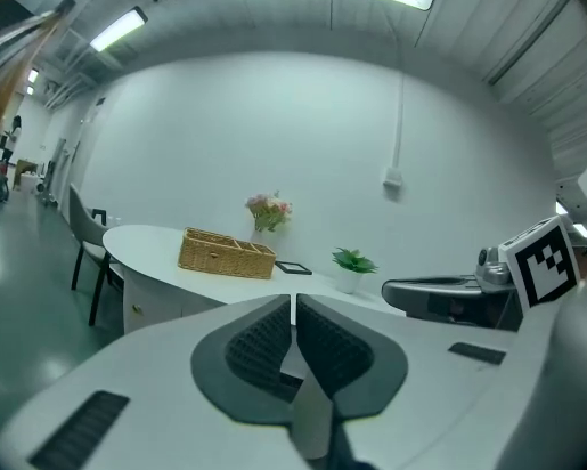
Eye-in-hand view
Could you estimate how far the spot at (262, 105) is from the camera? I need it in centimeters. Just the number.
91.4
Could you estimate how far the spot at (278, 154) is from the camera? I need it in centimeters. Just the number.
91.0
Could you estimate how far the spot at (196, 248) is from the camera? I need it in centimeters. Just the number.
46.4
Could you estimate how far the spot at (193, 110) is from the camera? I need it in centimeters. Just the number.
99.7
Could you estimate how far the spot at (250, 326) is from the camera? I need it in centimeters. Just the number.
7.3
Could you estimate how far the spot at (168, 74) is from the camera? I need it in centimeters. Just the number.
104.7
